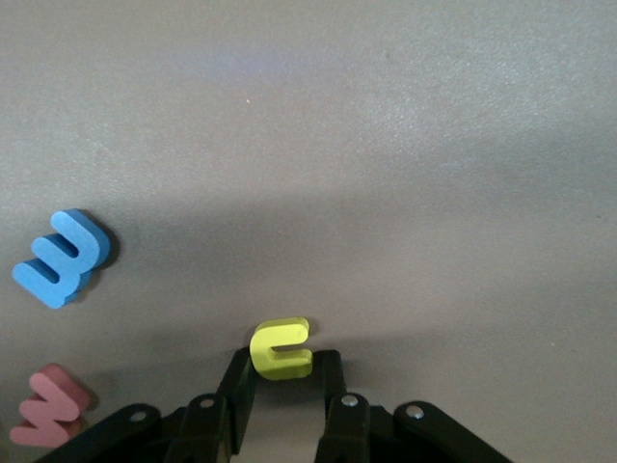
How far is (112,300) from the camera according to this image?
0.156 m

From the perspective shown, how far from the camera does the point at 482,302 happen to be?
0.149 m

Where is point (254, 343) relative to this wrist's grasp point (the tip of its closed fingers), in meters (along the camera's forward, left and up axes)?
(-0.018, 0.011, 0.016)

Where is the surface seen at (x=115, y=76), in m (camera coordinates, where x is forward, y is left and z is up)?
(0.141, 0.074, 0.060)

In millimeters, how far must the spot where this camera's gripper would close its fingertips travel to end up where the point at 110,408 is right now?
80

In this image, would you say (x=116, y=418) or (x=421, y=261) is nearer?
(x=116, y=418)

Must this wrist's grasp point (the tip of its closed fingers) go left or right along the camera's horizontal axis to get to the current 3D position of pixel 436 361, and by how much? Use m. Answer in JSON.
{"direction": "right", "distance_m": 0.063}

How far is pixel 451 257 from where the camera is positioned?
0.147 m

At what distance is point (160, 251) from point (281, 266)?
5.0 cm

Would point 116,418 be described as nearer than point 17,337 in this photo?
Yes

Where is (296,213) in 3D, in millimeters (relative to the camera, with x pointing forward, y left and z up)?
(146, 6, 8)

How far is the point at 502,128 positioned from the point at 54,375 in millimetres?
208

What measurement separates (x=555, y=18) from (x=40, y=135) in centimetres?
19.8

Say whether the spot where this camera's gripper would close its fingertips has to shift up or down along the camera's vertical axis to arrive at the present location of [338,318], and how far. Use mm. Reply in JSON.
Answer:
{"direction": "up", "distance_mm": 25}

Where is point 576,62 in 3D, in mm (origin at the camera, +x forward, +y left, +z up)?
(133, -96, 62)

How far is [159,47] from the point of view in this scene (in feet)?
0.454

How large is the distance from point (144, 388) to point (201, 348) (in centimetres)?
3.3

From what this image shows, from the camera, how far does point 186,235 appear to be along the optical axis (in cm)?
15.0

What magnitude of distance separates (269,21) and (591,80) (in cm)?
11.9

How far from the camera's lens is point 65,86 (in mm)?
142

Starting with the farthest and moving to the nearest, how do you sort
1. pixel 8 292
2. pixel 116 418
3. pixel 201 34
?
pixel 8 292, pixel 201 34, pixel 116 418

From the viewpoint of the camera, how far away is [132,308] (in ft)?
0.512

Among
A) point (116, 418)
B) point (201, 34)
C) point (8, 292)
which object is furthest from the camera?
point (8, 292)

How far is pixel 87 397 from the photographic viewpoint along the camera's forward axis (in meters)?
0.163

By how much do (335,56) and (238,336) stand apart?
0.382 feet

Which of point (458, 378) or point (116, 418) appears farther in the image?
point (458, 378)

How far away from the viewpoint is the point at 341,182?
144 millimetres
